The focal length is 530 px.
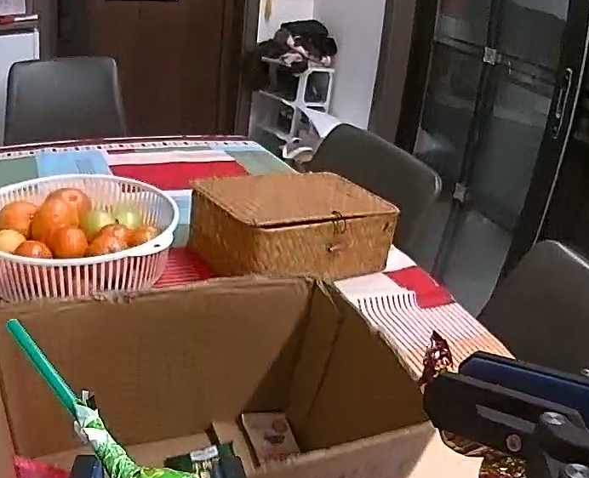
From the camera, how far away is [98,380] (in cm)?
32.2

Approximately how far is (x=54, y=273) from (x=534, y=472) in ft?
1.56

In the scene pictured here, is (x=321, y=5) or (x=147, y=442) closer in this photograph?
(x=147, y=442)

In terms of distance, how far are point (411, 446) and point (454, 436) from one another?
0.373 feet

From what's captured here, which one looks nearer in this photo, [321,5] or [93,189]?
[93,189]

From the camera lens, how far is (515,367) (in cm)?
16.3

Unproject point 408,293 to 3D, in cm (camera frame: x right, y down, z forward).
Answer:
(15.2, 6.6, 67.8)

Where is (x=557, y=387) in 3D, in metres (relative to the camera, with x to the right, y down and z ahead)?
(0.089, 0.042, 0.151)

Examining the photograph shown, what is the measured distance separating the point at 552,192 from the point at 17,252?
148.0 centimetres

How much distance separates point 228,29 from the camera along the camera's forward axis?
7.869 ft

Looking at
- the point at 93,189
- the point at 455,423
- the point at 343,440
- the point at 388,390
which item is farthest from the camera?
the point at 93,189

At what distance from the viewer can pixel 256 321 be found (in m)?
0.36

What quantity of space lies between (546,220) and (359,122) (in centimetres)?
91.9

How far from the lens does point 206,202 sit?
0.65 m

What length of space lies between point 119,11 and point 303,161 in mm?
1071

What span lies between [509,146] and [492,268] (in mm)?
420

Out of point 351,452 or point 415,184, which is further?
point 415,184

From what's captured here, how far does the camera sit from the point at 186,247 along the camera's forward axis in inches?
27.56

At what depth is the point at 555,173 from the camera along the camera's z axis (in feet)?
4.75

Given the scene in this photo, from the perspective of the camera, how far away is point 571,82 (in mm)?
1343

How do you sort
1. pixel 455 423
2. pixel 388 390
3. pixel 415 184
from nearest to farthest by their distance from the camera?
pixel 455 423
pixel 388 390
pixel 415 184

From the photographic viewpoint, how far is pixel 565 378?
15.2 centimetres

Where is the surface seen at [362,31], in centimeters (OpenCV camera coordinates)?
(32.0, -86.9, 207.2)
